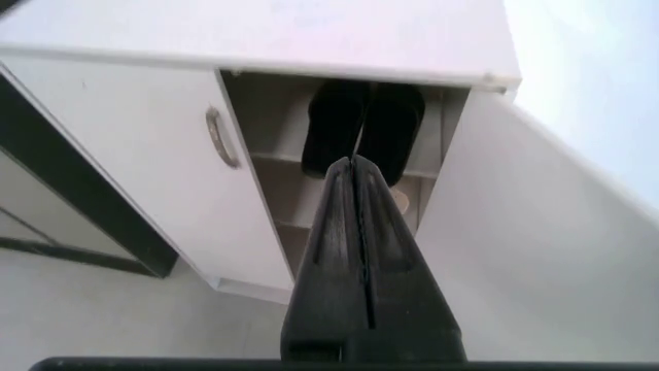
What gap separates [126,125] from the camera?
42.3cm

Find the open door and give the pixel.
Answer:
(535, 237)

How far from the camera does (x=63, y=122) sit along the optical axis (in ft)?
1.43

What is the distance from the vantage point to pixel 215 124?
1.280 ft
